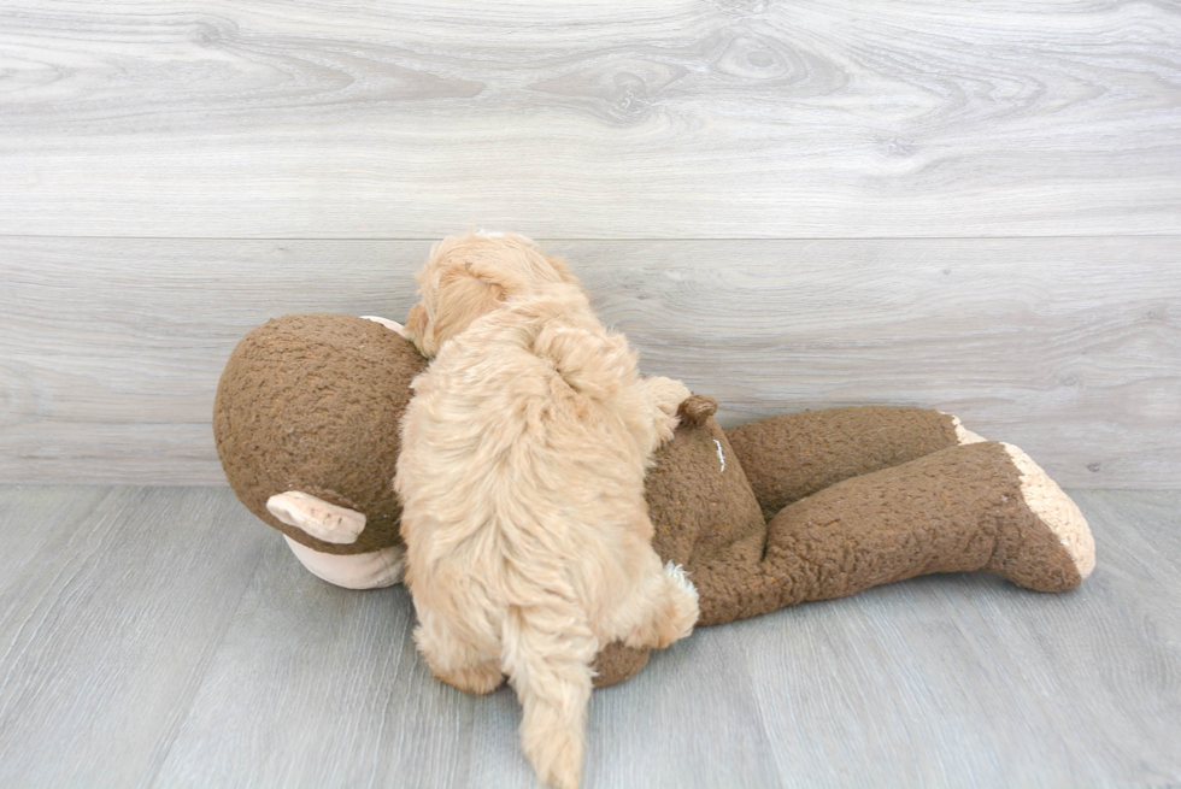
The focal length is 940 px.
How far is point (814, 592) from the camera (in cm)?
53.0
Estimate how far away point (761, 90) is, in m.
0.565
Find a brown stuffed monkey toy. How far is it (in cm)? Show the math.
Pixel: (695, 489)
Edge pixels: (213, 429), (1093, 543)
Size in the image = √((1093 − 213)² + (543 − 429)²) = 887 px
Physical size ≈ 50.0 cm
Distance = focal length × physical size / size in the image = 940 × 50.0 / 887 = 53.0 cm
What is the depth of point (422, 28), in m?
0.552
